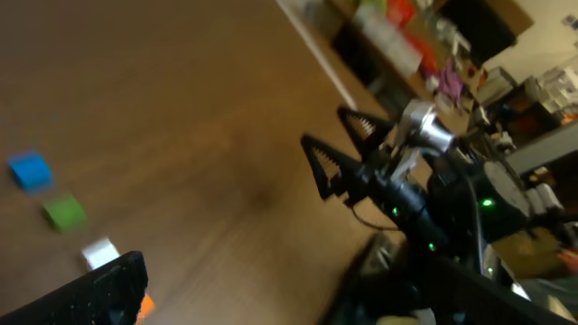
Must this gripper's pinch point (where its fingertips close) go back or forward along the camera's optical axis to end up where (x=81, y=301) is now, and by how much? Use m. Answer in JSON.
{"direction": "back", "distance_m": 0.025}

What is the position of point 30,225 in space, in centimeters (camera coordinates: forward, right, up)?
(30.5, -26.5, -6.5)

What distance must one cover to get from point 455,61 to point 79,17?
202.6 centimetres

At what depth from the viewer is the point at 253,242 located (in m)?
0.437

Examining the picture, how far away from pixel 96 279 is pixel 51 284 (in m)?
0.293

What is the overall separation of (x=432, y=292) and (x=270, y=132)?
20.05 inches

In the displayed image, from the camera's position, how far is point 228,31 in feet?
2.221

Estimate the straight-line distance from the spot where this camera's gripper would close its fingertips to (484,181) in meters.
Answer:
0.285

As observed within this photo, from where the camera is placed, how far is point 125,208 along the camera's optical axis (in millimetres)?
361

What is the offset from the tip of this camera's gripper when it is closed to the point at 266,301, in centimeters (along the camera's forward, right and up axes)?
(30.7, -2.2, -15.5)

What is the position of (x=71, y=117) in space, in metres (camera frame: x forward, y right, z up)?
(0.383, -0.278, 0.060)

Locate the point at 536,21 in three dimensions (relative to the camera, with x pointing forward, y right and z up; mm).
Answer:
(2394, 2089, 1171)

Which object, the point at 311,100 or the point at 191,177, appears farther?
the point at 311,100

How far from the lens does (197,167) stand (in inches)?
17.75

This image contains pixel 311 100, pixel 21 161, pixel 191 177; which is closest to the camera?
pixel 21 161

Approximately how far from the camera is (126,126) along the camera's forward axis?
1.379 ft

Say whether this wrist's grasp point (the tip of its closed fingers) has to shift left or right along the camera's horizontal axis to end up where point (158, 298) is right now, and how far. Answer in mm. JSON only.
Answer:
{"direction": "left", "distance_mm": 142}

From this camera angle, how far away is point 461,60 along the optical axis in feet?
6.383

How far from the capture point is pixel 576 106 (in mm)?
2363

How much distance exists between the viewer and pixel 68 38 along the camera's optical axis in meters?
0.438

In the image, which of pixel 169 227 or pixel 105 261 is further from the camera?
pixel 169 227

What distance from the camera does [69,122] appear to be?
0.379m

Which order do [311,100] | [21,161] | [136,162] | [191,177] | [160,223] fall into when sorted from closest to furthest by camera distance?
1. [21,161]
2. [160,223]
3. [136,162]
4. [191,177]
5. [311,100]

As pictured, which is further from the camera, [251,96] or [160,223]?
[251,96]

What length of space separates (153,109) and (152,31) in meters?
0.186

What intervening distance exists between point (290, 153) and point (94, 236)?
0.360 m

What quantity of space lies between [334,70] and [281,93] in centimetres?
29.3
